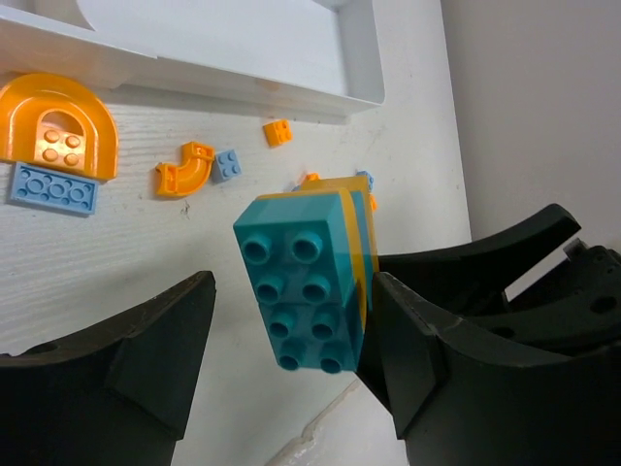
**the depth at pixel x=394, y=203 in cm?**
42.9

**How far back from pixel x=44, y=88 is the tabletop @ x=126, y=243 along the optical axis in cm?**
3.1

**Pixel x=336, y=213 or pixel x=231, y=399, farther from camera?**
pixel x=231, y=399

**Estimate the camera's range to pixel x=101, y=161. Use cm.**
17.5

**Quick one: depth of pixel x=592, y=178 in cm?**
57.5

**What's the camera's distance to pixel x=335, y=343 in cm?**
13.3

